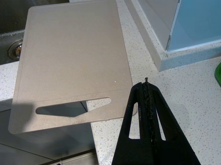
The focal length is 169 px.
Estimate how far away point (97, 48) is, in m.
0.40
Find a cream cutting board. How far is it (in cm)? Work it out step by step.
Location: (70, 57)
Edges: (17, 71), (126, 56)
Apparent size = √((126 − 17)² + (71 − 56)²) = 110 px
Real size ≈ 24.7 cm
Distance = focal length × real size / apparent size = 169 × 24.7 / 110 = 37.9 cm
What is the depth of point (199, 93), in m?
0.34
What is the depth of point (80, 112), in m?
0.35
